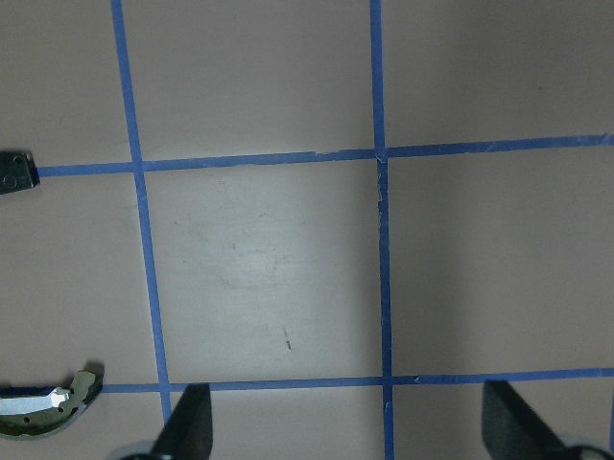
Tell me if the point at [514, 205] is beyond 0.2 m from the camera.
Yes.

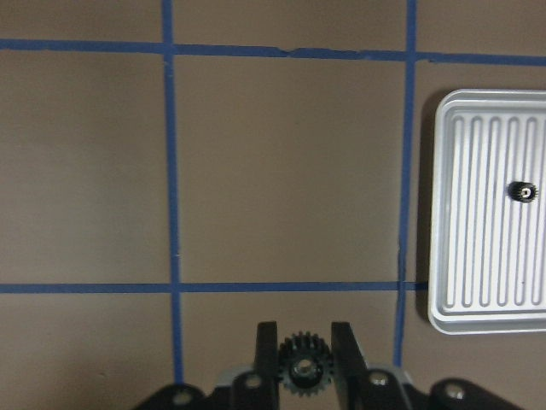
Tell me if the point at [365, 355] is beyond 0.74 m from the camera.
No.

